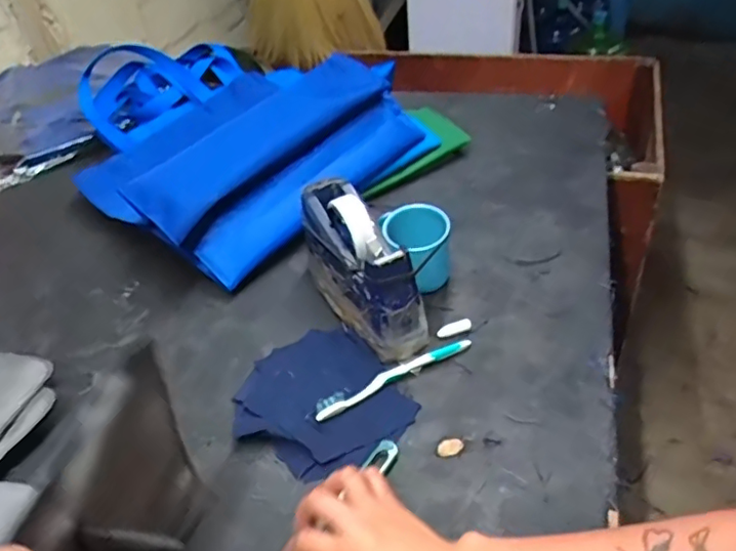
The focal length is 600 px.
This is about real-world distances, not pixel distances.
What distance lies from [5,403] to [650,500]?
4.182 ft

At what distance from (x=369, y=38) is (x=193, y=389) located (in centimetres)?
137.6

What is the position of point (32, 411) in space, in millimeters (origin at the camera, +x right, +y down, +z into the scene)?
(-328, 133, 587)

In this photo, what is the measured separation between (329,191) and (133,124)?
20.25 inches

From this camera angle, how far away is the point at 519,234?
76.4 cm

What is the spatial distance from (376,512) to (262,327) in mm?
304

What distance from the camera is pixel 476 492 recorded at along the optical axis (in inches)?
20.00

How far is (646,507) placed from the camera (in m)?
1.30

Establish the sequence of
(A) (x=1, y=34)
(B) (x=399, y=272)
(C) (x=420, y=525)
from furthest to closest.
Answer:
1. (A) (x=1, y=34)
2. (B) (x=399, y=272)
3. (C) (x=420, y=525)

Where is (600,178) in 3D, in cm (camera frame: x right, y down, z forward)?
(33.4, -13.9, 86.5)

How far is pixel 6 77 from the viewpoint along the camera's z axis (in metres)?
1.25

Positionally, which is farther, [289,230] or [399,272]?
[289,230]

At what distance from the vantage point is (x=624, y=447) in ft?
4.57

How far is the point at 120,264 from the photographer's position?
2.618ft

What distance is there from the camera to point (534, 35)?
251.6cm

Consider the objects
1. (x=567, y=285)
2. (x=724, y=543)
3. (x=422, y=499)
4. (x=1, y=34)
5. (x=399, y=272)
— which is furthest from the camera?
(x=1, y=34)

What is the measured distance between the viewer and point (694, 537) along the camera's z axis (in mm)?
368

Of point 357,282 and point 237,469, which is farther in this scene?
point 357,282

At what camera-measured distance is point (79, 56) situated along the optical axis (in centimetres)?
128.6

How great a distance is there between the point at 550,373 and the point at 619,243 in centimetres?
75.1

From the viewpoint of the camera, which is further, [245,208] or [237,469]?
[245,208]

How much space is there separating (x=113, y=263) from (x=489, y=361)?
50.9 cm

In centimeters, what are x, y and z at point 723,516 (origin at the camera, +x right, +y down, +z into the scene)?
(21.9, 14.9, 37.1)
